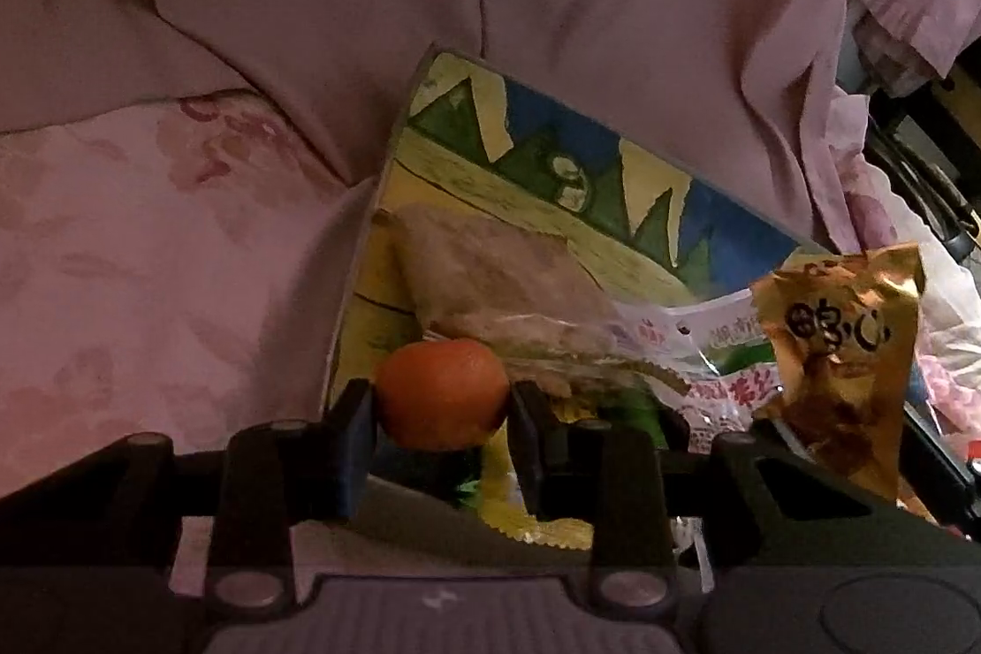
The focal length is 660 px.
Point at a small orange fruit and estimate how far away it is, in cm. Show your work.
Position in the image: (439, 393)
Edges: (376, 397), (506, 393)
Apparent size = sqrt((506 - 376)^2 + (397 - 393)^2) = 130 px
Real size: about 2.8 cm
Distance from the camera = focal length * real size / apparent size = 660 * 2.8 / 130 = 14.2 cm
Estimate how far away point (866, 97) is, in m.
0.481
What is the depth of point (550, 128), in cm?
35.5
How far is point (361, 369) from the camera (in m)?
0.211
